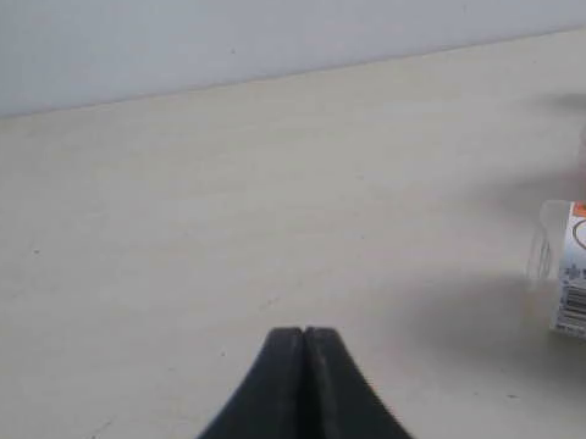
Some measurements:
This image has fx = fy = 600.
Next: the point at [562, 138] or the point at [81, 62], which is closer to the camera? The point at [562, 138]
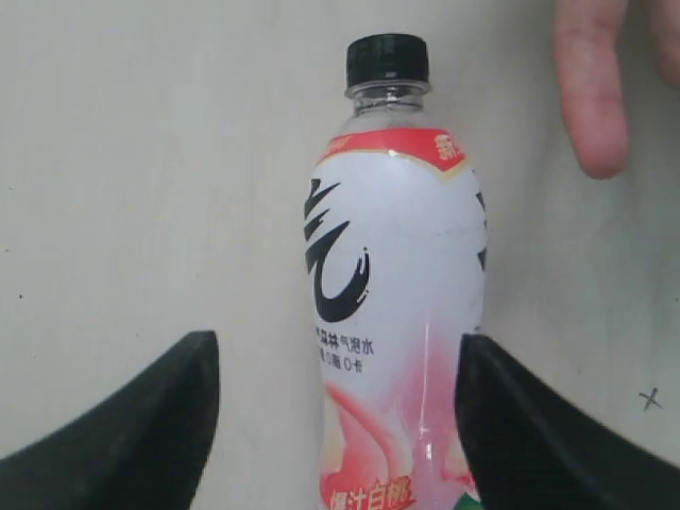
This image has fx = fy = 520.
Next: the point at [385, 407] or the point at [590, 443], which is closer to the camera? The point at [590, 443]
